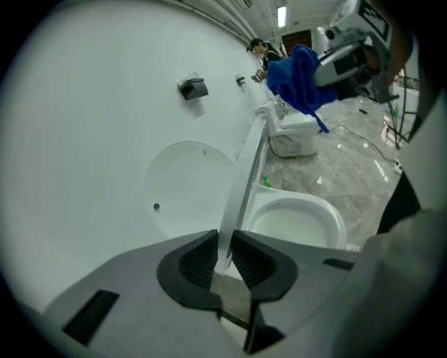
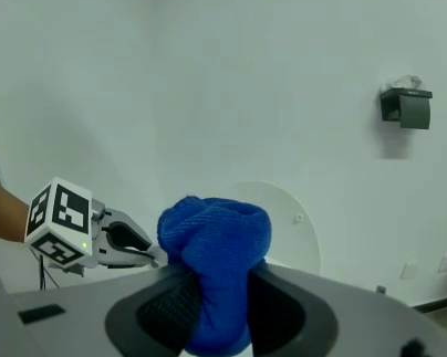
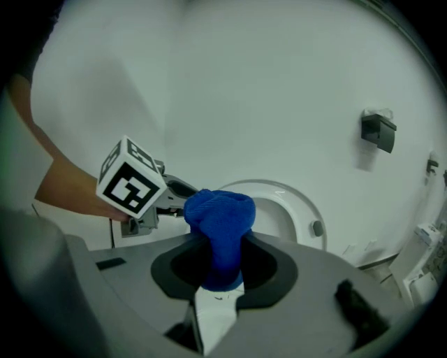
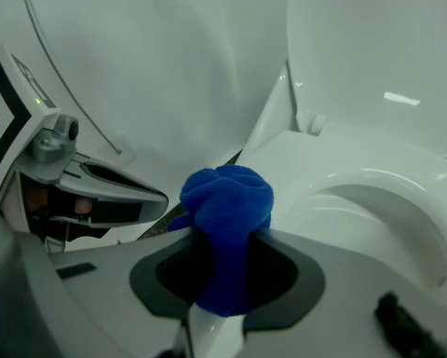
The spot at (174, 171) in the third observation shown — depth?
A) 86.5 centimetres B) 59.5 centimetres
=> B) 59.5 centimetres
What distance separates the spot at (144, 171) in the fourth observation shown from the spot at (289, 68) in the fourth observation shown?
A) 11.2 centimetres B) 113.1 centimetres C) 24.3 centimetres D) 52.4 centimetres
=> D) 52.4 centimetres
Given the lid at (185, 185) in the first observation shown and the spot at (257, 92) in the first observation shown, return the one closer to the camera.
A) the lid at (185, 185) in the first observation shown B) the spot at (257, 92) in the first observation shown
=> A) the lid at (185, 185) in the first observation shown
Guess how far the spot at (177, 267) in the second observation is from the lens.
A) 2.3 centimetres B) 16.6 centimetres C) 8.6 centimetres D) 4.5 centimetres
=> C) 8.6 centimetres
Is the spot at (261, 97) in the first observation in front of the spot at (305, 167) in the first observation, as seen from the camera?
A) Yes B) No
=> B) No
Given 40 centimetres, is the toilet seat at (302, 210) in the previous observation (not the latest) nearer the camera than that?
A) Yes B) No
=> A) Yes
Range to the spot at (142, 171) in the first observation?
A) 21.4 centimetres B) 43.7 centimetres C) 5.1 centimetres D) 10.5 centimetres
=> B) 43.7 centimetres
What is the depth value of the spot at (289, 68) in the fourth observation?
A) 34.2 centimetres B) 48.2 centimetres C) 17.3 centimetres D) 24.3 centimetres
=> C) 17.3 centimetres
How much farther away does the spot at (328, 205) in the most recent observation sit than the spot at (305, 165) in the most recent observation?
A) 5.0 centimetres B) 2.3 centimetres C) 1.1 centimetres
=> A) 5.0 centimetres
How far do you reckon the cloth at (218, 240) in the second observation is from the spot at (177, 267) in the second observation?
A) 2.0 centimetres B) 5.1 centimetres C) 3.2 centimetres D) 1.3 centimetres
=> C) 3.2 centimetres
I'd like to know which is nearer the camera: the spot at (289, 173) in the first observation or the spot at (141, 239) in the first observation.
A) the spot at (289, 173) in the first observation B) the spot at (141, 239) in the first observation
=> B) the spot at (141, 239) in the first observation
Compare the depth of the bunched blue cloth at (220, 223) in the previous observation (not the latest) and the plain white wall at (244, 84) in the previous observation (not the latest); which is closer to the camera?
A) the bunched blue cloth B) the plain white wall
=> A) the bunched blue cloth
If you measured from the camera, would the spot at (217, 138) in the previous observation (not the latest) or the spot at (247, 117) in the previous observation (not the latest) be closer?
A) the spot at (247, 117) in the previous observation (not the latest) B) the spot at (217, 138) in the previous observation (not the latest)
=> A) the spot at (247, 117) in the previous observation (not the latest)
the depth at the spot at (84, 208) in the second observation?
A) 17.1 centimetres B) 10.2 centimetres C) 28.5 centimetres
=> A) 17.1 centimetres
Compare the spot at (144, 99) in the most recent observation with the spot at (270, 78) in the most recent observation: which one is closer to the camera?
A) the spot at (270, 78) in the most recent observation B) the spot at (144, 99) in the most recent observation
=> B) the spot at (144, 99) in the most recent observation
